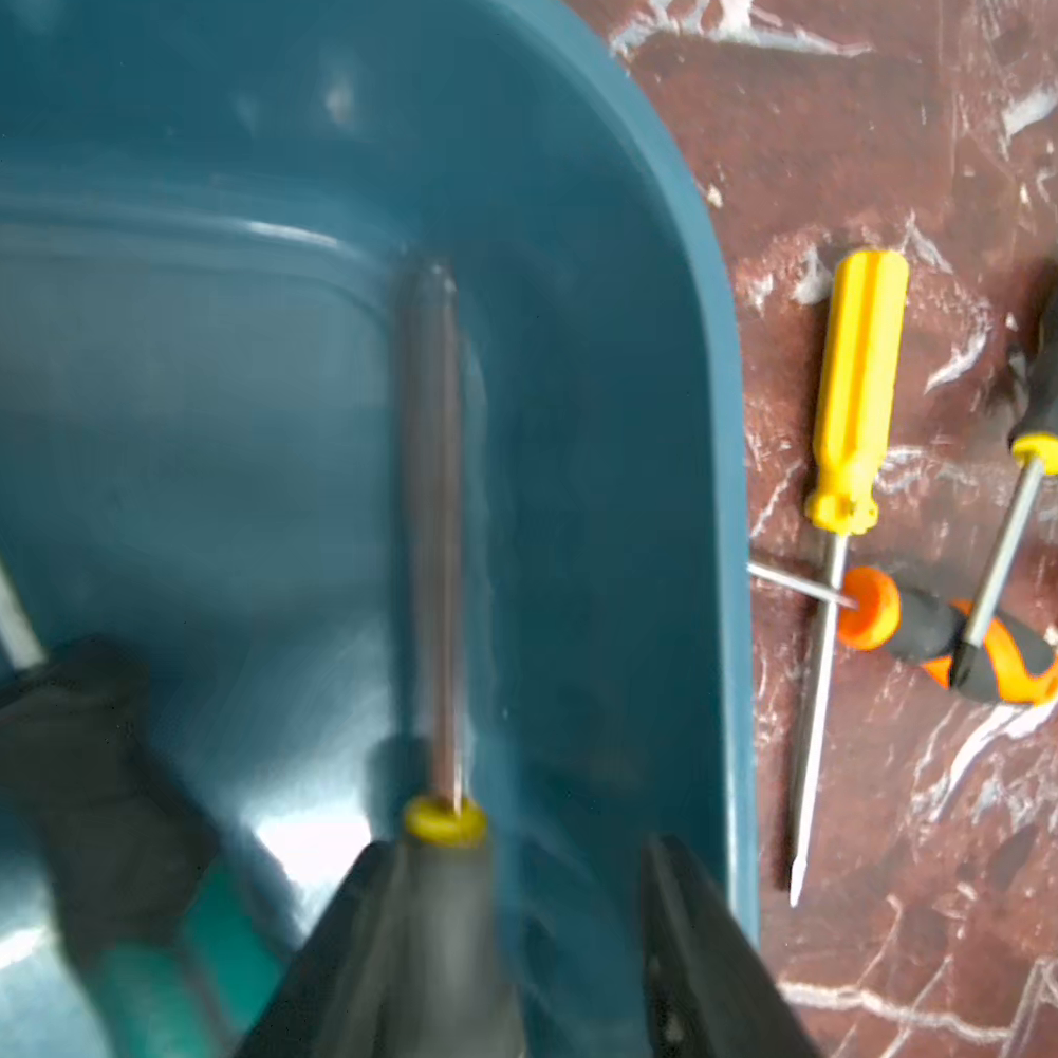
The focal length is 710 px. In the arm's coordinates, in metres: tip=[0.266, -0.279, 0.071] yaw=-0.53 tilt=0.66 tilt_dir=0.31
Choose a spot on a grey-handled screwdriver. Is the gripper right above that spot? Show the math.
Grey-handled screwdriver: at (441, 536)
Spot straight below the gripper: (402, 739)
Offset right in the picture ≈ 0.008 m
Offset up in the picture ≈ 0.038 m
Picture right, in the arm's axes = (cos(yaw), sin(yaw)) = (cos(-0.53), sin(-0.53)) = (0.863, -0.506)
Picture up, in the arm's axes = (-sin(yaw), cos(yaw)) = (0.506, 0.863)
Move = offset right · picture right + offset up · picture up = 0.008 · (0.863, -0.506) + 0.038 · (0.506, 0.863) = (0.026, 0.029) m
Target = tip + move = (0.266, -0.279) + (0.026, 0.029) = (0.292, -0.250) m
Distance to move = √(0.026² + 0.029²) = 0.039 m
Lined up (within 0.02 m)? 0.039 ≥ 0.02, so no
